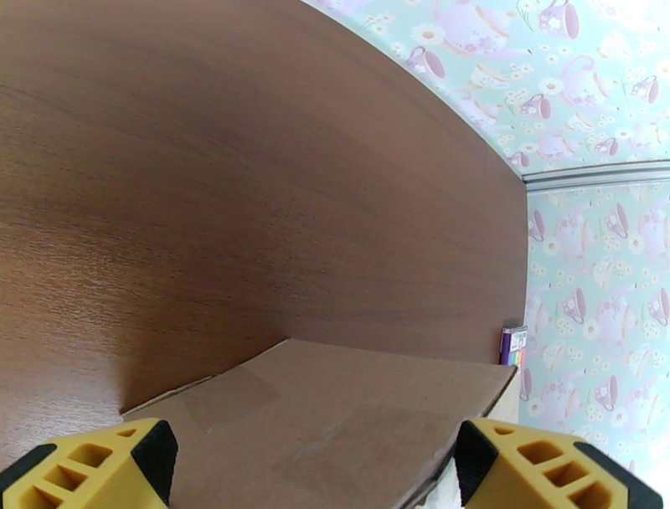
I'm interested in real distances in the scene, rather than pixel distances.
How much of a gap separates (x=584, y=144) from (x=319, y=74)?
501mm

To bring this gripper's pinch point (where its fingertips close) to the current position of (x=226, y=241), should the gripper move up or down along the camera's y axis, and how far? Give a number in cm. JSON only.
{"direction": "up", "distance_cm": 6.2}

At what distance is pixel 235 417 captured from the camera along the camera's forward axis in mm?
151

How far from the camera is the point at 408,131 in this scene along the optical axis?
33.8 centimetres

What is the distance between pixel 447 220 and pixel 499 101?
22.2 centimetres

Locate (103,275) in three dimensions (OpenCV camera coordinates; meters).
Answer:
(-0.119, 0.006, 0.170)

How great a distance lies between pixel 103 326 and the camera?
16.8 cm

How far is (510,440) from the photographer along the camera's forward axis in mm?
71

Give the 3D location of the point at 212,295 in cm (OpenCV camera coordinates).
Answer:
(-6.5, 2.0, 21.1)

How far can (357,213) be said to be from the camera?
0.946ft

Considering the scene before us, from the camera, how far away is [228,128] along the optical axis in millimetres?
218

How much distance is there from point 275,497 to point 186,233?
15.7cm

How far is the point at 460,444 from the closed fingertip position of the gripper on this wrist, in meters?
0.040

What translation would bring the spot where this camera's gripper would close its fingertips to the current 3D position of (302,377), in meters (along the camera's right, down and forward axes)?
(-0.010, 0.012, 0.090)

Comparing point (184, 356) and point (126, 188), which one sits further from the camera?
point (184, 356)

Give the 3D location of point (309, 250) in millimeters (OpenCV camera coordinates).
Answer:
(-6, -10, 258)

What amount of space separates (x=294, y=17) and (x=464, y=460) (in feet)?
1.067

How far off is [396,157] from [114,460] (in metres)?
0.325

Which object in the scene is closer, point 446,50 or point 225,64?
point 225,64

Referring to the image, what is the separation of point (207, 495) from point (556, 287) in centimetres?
69.7

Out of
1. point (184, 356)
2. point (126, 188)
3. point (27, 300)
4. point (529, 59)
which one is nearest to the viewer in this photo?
point (27, 300)

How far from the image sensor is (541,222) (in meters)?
0.614

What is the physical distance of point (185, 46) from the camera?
0.637ft

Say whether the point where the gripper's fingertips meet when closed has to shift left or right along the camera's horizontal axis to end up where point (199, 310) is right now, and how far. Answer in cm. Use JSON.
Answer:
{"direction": "left", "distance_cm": 7.4}

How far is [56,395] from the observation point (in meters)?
0.146

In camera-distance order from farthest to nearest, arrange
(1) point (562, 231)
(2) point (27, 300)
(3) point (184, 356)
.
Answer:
(1) point (562, 231)
(3) point (184, 356)
(2) point (27, 300)

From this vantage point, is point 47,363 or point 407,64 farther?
point 407,64
